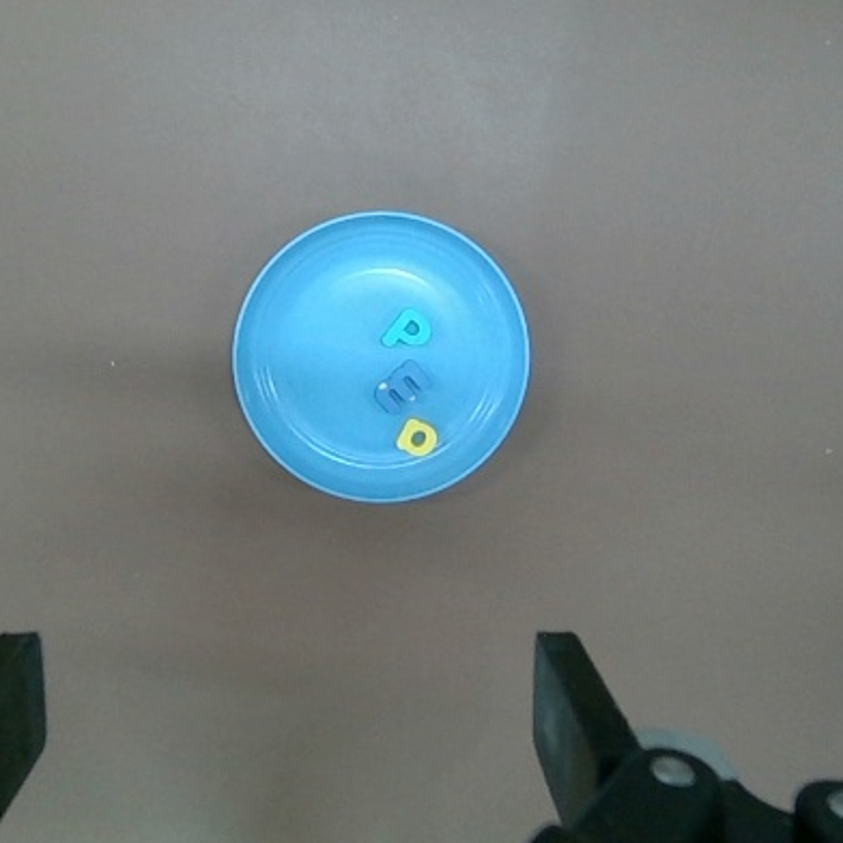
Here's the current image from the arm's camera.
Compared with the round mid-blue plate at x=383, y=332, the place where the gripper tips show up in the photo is lower.
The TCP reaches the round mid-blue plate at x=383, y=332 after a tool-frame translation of 0.037 m to the right, 0.029 m up and 0.414 m forward.
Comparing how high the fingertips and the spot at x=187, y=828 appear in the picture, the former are higher.
